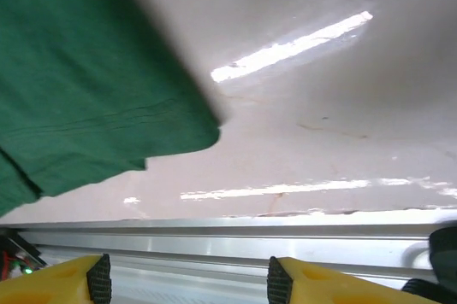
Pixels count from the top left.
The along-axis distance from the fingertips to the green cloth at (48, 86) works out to 8 cm.
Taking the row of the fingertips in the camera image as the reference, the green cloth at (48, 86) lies above it.
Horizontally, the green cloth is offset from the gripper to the left.
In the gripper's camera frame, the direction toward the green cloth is up.
